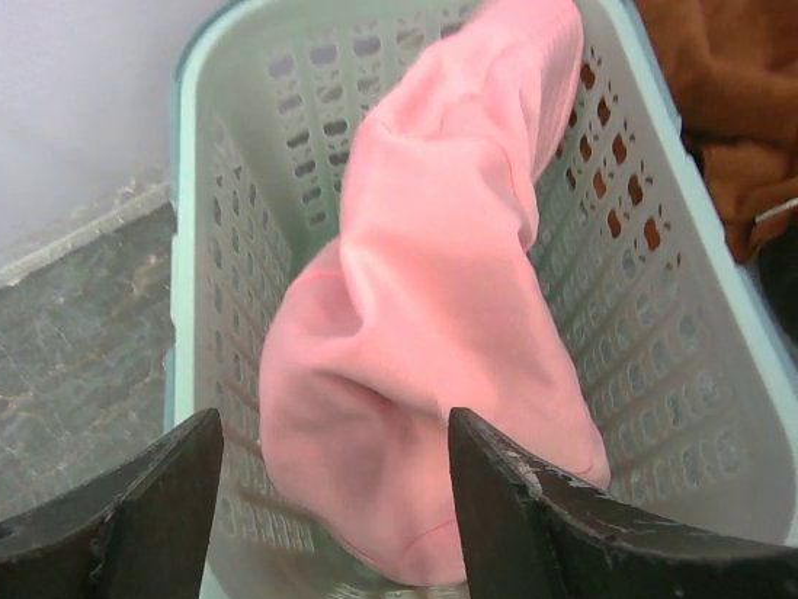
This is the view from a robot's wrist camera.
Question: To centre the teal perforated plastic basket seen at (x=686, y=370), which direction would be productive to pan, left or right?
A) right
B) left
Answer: A

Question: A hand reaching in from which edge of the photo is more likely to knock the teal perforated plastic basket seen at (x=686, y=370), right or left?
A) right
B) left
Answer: A

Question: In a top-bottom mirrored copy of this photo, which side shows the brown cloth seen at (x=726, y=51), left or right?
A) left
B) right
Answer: B

